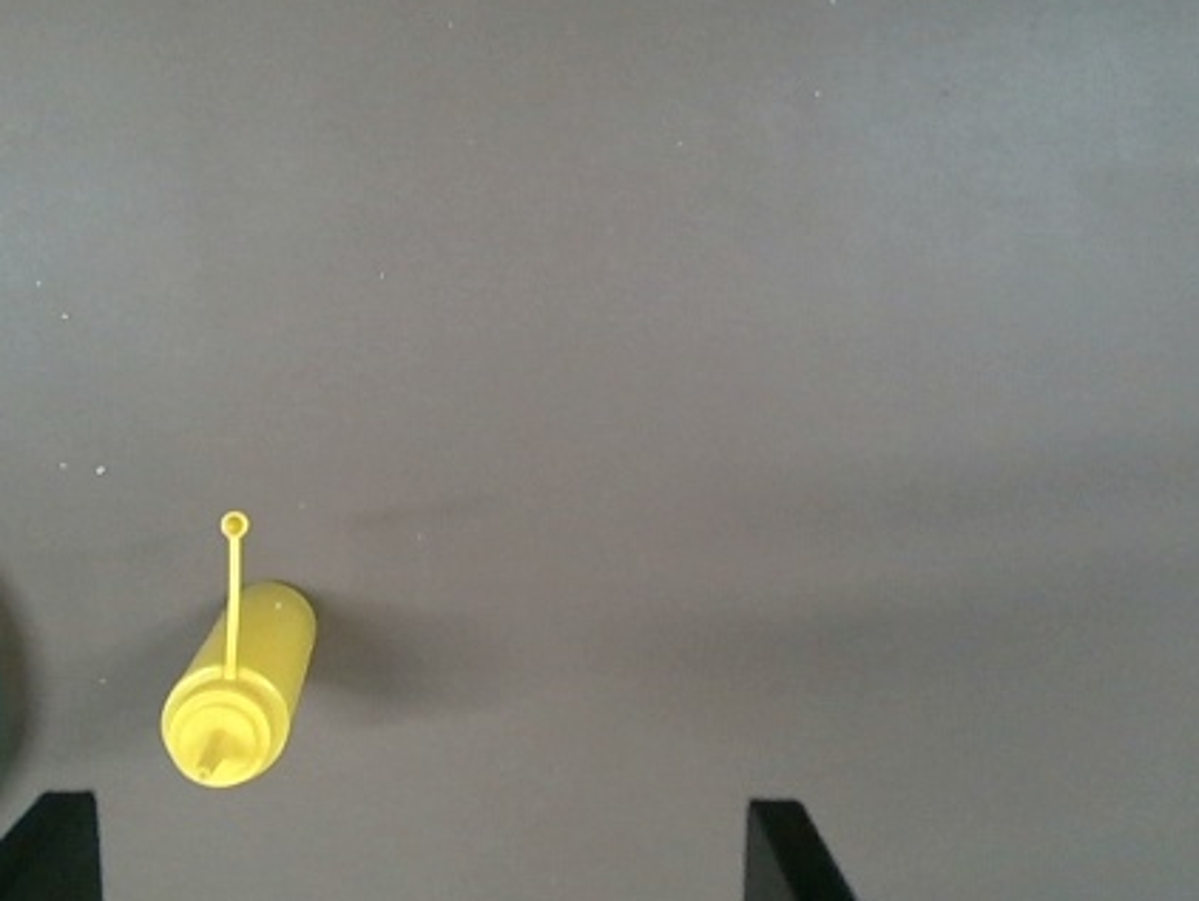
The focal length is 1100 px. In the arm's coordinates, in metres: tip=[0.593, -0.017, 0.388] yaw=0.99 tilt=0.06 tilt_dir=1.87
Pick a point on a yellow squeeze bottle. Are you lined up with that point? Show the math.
Yellow squeeze bottle: pixel (225, 723)
Where the gripper would land: (446, 491)
Gap right in the picture ≈ -0.081 m
Gap up in the picture ≈ -0.065 m
Picture right, in the arm's axes = (cos(yaw), sin(yaw)) = (cos(0.99), sin(0.99)) = (0.549, 0.836)
Picture up, in the arm's axes = (-sin(yaw), cos(yaw)) = (-0.836, 0.549)
Move = gap right × picture right + gap up × picture up = -0.081 × (0.549, 0.836) + (-0.065) × (-0.836, 0.549) = (0.010, -0.103) m
Target = tip + move = (0.593, -0.017) + (0.010, -0.103) = (0.603, -0.120) m
Length of the move = √(0.010² + (-0.103)²) = 0.103 m
Lined up (within 0.02 m)? 0.103 ≥ 0.02, so no
